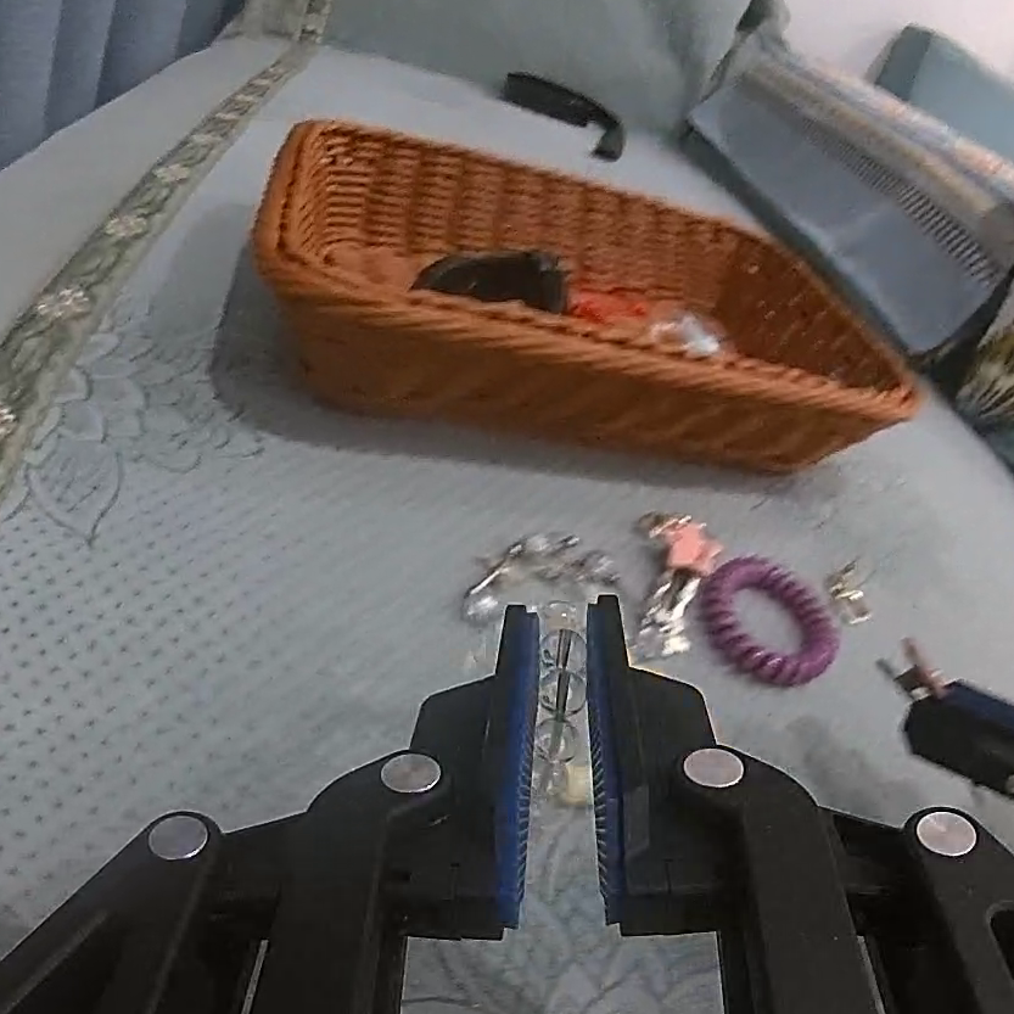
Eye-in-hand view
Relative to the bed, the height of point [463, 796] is 90 millimeters.
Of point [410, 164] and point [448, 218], point [410, 164] is higher.
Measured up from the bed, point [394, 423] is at 0 millimeters.
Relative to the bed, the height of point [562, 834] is 0 millimeters.
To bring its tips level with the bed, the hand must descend 69 millimeters.
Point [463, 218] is 35 millimeters above the bed.
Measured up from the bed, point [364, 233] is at 18 millimeters.
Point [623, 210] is 58 millimeters above the bed.
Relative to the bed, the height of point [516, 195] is 52 millimeters.
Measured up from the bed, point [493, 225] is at 34 millimeters.
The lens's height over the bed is 166 millimeters.
